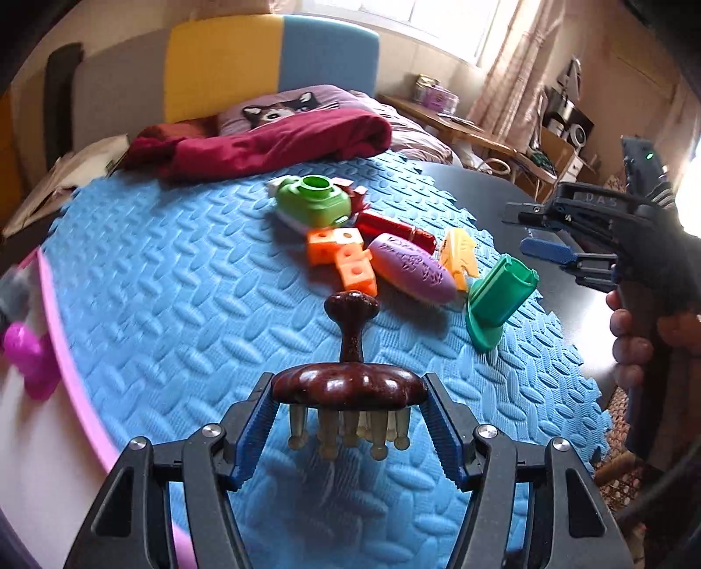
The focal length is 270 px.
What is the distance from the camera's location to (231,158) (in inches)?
9.96

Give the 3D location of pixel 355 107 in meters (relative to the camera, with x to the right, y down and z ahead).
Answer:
(0.018, -0.473, 0.512)

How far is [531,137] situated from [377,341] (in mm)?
1891

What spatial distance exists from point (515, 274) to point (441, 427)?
0.485ft

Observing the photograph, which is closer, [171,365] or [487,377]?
[171,365]

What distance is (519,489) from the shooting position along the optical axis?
0.397ft

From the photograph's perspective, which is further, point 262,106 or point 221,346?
point 262,106

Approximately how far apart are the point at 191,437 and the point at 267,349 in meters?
0.09

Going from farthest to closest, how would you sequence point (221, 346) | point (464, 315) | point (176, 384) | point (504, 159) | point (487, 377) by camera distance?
1. point (504, 159)
2. point (464, 315)
3. point (487, 377)
4. point (221, 346)
5. point (176, 384)

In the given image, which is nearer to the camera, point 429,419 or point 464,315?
point 429,419

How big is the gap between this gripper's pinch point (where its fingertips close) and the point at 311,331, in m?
0.05

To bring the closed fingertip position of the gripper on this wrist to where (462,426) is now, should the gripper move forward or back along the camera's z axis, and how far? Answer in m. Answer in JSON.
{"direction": "back", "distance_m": 0.057}

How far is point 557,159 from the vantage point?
4.205 feet

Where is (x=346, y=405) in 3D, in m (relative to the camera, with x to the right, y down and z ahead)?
(-0.001, 0.032, 0.083)

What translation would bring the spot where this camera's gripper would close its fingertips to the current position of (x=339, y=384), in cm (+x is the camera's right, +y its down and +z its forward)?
(-0.2, -0.9, -4.6)

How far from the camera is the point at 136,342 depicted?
134 mm

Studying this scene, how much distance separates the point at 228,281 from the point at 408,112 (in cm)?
110.6

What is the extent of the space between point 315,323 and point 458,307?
0.12 m

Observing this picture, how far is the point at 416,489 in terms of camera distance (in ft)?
0.39

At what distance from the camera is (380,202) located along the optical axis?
28.8 centimetres

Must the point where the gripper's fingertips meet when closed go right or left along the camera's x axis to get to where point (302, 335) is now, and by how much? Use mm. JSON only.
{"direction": "left", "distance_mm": 28}

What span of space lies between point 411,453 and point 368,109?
26.07 inches

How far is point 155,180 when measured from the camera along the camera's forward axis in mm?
247

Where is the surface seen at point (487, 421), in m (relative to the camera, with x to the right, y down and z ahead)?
(0.094, 0.078, 0.151)

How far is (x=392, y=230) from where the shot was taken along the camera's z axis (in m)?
0.22

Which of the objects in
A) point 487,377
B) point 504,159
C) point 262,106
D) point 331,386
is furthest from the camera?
point 504,159

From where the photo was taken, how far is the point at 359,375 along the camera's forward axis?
8.8cm
